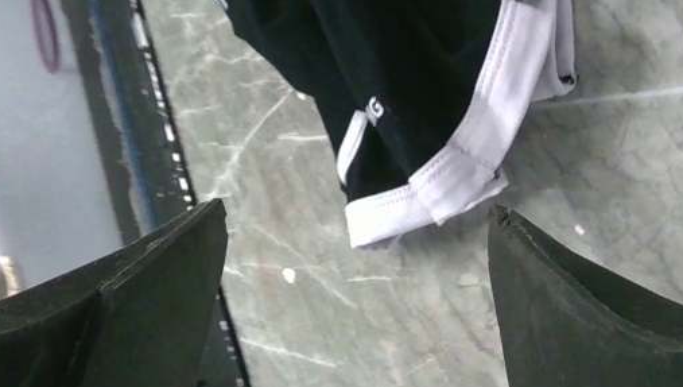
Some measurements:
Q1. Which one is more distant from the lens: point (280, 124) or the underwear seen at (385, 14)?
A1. point (280, 124)

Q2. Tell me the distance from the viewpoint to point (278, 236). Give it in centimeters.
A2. about 35.6 centimeters

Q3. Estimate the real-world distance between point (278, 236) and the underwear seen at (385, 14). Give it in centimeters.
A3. about 18.5 centimeters

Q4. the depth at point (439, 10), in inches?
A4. about 8.0 inches

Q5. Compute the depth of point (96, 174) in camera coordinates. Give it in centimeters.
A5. about 53.5 centimeters

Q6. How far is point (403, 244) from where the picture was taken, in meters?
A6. about 0.285 meters

